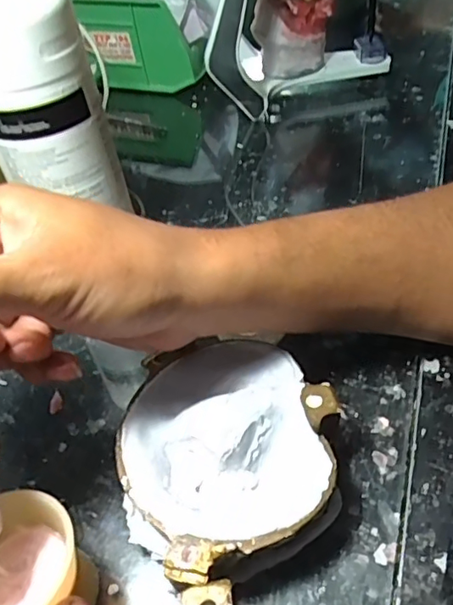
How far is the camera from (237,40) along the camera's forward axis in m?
0.45

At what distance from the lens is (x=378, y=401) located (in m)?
0.28

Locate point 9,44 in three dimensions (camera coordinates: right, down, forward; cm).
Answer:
(-10.5, -12.6, 27.7)

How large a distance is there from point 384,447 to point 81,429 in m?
0.16

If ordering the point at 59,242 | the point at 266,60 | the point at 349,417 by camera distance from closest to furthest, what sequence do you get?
the point at 59,242 < the point at 349,417 < the point at 266,60

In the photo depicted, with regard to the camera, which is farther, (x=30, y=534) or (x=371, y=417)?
(x=371, y=417)

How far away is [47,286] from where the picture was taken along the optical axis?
19.8 centimetres

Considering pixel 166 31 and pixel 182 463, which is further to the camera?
pixel 166 31

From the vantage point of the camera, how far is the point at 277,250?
238 millimetres

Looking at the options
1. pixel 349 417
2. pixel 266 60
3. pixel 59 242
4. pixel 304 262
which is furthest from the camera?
pixel 266 60

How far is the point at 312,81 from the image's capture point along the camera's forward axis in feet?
1.72

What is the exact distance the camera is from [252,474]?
238mm

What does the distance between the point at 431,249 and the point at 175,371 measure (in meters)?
0.14

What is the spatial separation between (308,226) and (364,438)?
109 mm

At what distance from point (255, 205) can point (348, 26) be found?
1.331ft

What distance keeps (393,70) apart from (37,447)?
48.0cm

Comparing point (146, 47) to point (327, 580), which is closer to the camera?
point (327, 580)

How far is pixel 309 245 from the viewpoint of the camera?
9.55 inches

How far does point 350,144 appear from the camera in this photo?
0.47m

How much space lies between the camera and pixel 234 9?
420 mm

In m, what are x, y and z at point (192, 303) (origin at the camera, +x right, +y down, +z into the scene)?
(-0.014, 0.000, 0.229)

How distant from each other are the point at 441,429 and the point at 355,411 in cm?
4.4

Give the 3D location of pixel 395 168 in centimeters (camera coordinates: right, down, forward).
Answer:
(13.7, -10.9, 43.2)
